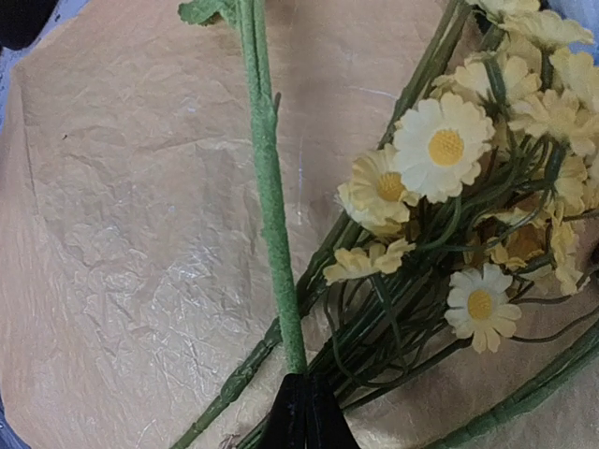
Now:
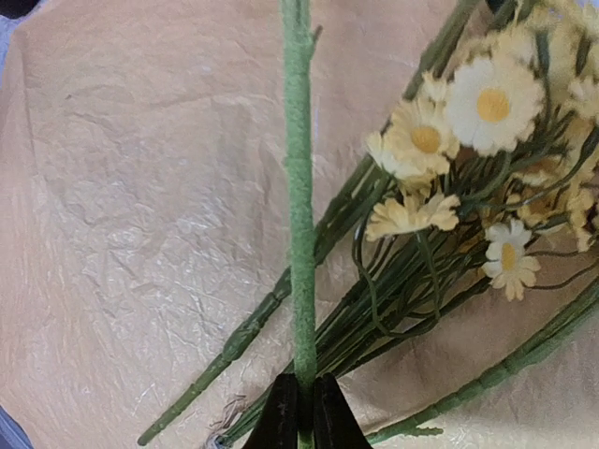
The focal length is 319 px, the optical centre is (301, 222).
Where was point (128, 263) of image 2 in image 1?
[125, 306]
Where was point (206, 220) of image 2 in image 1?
[195, 269]
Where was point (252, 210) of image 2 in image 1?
[239, 260]
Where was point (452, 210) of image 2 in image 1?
moved
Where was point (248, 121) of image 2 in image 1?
[232, 167]
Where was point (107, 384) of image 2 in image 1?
[111, 417]
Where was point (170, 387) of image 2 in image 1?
[170, 424]
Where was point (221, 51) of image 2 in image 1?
[205, 92]
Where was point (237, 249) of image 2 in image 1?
[225, 298]
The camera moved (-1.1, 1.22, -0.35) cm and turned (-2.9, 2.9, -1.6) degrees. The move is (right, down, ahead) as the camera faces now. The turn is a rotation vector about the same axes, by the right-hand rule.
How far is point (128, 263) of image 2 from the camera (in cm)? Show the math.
Match in image 1: (125, 306)
Lens distortion: too large to triangulate
Depth ≈ 14.1 cm
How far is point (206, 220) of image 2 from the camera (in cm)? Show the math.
Match in image 1: (195, 269)
Lens distortion: small
With the camera's turn undone = (195, 269) rotated by (2.9, -2.9, 1.6) degrees = (176, 250)
Parallax in x = 176 − 206 = -30 px
Pixels from centre = 176 − 301 = -125 px
Depth = (focal length × move right − pixels from centre × move ahead) / parallax = (319 × (-1.1) − (-125) × (-0.35)) / (-30) = (-350.9 − 43.75) / (-30) = -394.65 / (-30) = 13.2 cm
